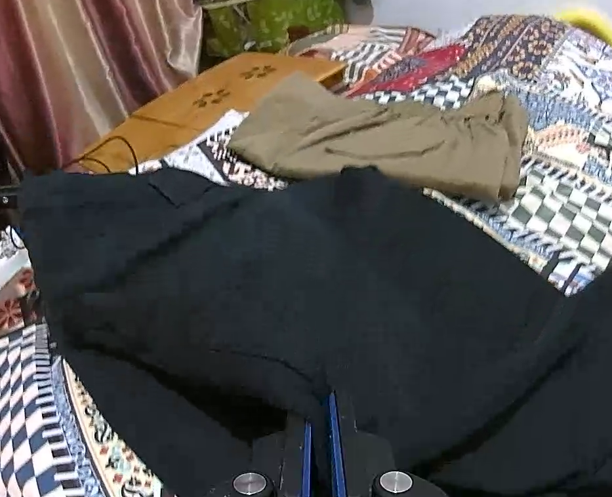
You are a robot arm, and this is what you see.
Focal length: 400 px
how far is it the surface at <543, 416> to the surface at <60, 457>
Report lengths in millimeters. Around 208 millimeters, point to point.
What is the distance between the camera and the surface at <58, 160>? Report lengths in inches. Close to 54.5 inches.
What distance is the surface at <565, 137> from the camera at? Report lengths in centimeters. About 33.1 centimeters.
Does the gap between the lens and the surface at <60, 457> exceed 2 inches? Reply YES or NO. YES
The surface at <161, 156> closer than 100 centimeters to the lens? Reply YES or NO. YES
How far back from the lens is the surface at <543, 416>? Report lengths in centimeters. Close to 12.1 centimeters.
